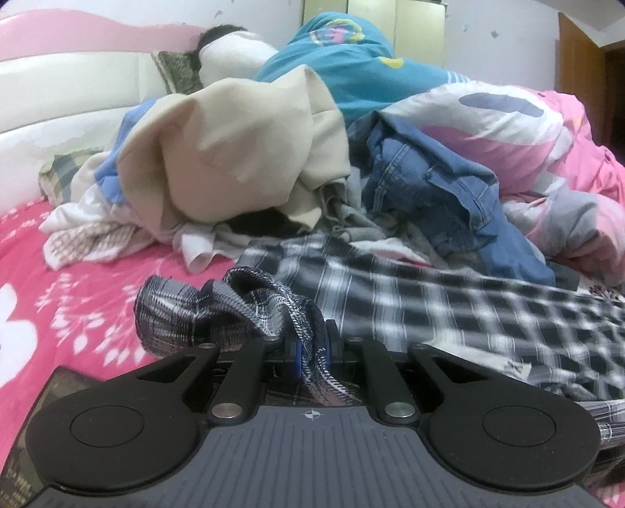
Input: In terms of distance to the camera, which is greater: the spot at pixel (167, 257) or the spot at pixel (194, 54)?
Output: The spot at pixel (194, 54).
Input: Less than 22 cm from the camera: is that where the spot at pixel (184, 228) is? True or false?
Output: False.
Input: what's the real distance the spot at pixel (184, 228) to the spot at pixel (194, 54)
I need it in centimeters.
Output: About 81.5 cm.
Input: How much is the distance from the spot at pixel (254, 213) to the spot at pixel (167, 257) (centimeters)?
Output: About 13.2 cm.
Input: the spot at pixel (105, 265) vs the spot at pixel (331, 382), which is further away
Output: The spot at pixel (105, 265).
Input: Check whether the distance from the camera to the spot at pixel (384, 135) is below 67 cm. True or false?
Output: True.
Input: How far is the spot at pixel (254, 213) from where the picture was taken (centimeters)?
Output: About 39.3 cm.
